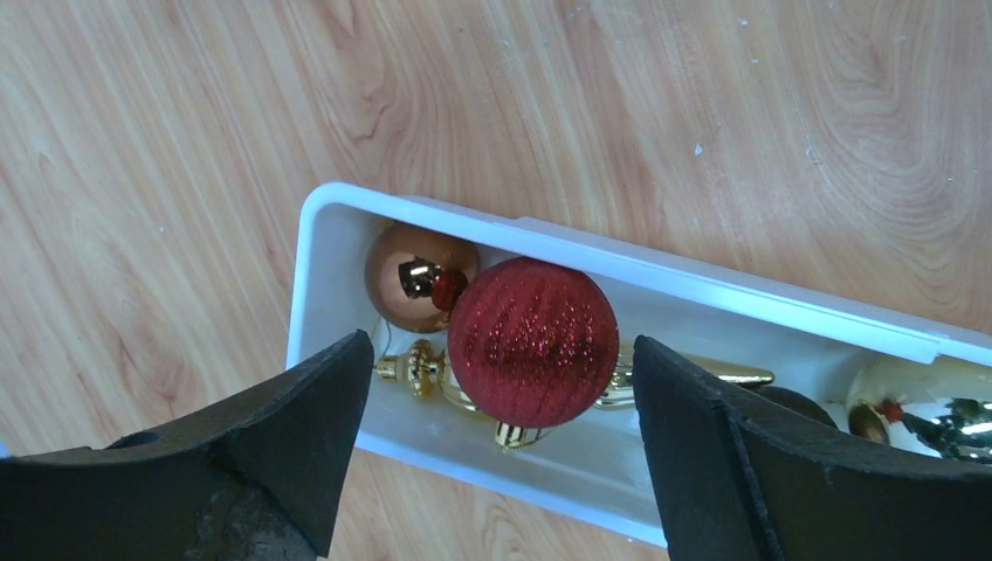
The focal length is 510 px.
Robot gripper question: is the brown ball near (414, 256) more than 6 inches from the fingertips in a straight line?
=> nope
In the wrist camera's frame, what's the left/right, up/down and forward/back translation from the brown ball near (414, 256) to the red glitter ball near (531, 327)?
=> right 1.7 inches, down 0.9 inches and back 1.4 inches
